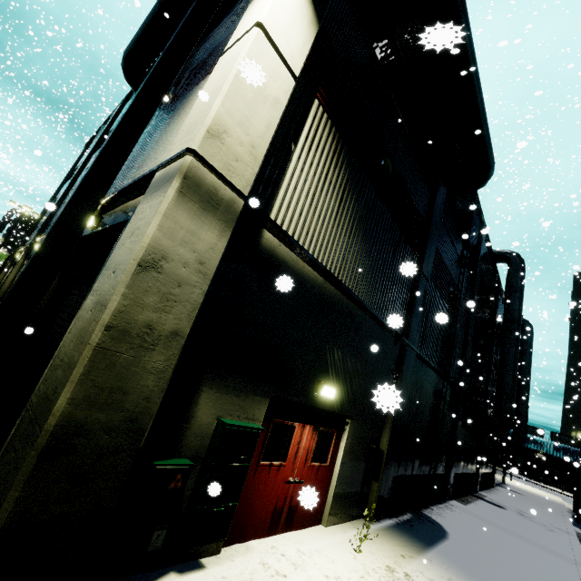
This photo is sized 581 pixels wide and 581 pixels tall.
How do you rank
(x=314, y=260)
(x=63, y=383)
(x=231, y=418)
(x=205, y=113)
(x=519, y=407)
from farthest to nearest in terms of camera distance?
(x=519, y=407)
(x=314, y=260)
(x=231, y=418)
(x=205, y=113)
(x=63, y=383)

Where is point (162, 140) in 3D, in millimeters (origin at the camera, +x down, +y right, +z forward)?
(-3146, -2689, 6082)

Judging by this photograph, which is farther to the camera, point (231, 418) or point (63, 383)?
point (231, 418)

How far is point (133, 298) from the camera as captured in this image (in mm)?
3166

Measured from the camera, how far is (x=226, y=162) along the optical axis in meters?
3.98

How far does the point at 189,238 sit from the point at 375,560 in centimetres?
695

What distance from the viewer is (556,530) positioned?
1465 centimetres

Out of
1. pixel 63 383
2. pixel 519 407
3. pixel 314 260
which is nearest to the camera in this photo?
pixel 63 383

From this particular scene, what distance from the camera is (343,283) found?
6148mm

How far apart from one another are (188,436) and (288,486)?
2.82 m

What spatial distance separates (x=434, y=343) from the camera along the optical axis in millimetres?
11695

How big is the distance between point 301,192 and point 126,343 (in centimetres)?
391

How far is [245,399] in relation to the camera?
4.63 metres

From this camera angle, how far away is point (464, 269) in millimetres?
13883

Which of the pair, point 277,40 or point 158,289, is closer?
point 158,289

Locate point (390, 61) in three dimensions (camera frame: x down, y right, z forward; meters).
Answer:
(-6.56, 2.87, 8.31)

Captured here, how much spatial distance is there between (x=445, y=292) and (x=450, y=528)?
8.36m

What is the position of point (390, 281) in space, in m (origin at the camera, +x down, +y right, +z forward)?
(-0.25, 2.93, 8.48)

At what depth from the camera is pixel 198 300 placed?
3734 millimetres

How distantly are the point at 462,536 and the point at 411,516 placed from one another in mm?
1515

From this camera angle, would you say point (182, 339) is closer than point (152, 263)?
No

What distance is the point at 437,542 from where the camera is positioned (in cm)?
773

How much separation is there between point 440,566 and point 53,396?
8.41 meters
